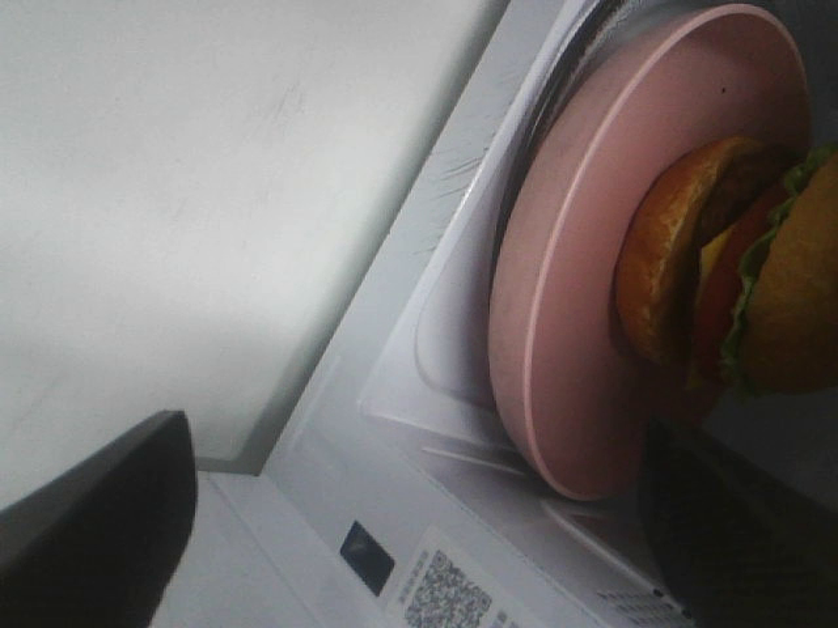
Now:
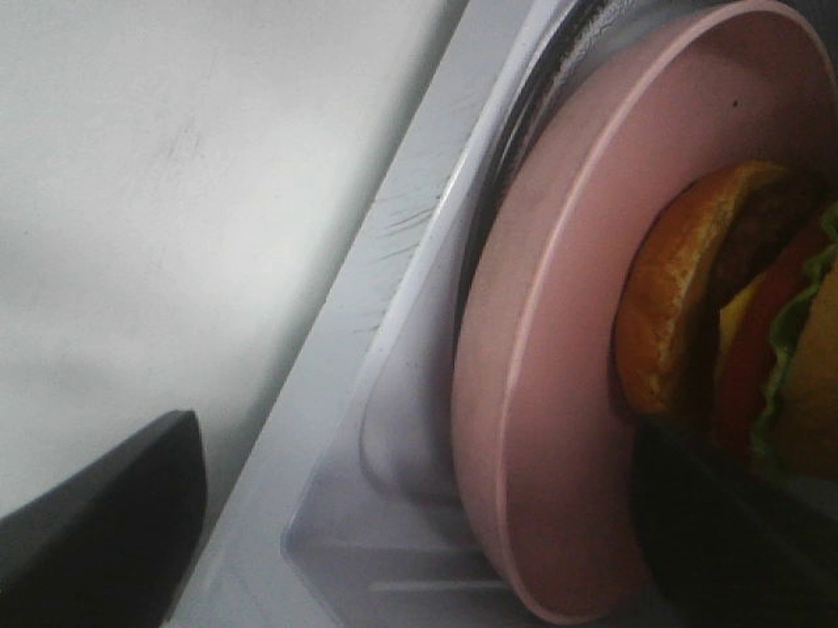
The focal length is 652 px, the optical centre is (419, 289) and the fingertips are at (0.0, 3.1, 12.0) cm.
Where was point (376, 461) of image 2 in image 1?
[426, 359]
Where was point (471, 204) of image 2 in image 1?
[509, 157]
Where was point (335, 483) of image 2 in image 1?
[395, 371]
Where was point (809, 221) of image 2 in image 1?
[774, 183]
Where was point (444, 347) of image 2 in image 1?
[480, 274]
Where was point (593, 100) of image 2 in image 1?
[609, 76]
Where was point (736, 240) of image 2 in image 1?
[717, 197]
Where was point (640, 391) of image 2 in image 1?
[635, 319]
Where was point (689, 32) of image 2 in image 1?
[685, 26]
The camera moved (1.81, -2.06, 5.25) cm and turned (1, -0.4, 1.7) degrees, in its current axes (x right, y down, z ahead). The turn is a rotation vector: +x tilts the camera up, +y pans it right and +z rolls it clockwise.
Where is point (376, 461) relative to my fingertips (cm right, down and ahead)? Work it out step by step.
Match in image 1: (426, 359)
Lens distortion: small
Without the rotation = (426, 359) rotated by (-1, 0.4, -1.7) degrees = (433, 370)
Shift in y = 370 - 461 = -91 px
Pixels from centre = 370 - 289 = 81 px
Depth = (focal length * move down - pixels from centre * move ahead) / shift = (652 * (-2.06) - 81 * 5.25) / (-91) = (-1343.12 - 425.25) / (-91) = -1768.37 / (-91) = 19.4 cm
Right of the camera = (x - centre x) * depth / focal length = (376 - 419) * 19.4 / 652 = -1.3 cm
Down from the camera = (y - centre y) * depth / focal length = (461 - 289) * 19.4 / 652 = 5.1 cm
Offset = (right, down, depth) - fingertips = (-1.3, 5.1, 19.4) - (0.0, 3.1, 12.0) = (-1.3, 2.0, 7.4) cm
Between the fingers? no
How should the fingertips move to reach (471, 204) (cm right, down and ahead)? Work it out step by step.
Match in image 1: (509, 157)
Lens distortion: small
Without the rotation = (509, 157) rotated by (-1, 0.4, -1.7) degrees = (510, 166)
Shift in x = 510 - 471 = 39 px
Pixels from centre = 510 - 419 = 91 px
Depth = (focal length * move right - pixels from centre * move ahead) / shift = (652 * 1.81 - 91 * 5.25) / 39 = (1180.12 - 477.75) / 39 = 702.37 / 39 = 18.0 cm
Right of the camera = (x - centre x) * depth / focal length = (471 - 419) * 18.0 / 652 = 1.4 cm
Down from the camera = (y - centre y) * depth / focal length = (204 - 289) * 18.0 / 652 = -2.3 cm
Offset = (right, down, depth) - fingertips = (1.4, -2.3, 18.0) - (0.0, 3.1, 12.0) = (1.4, -5.4, 6.0) cm
Between the fingers? no
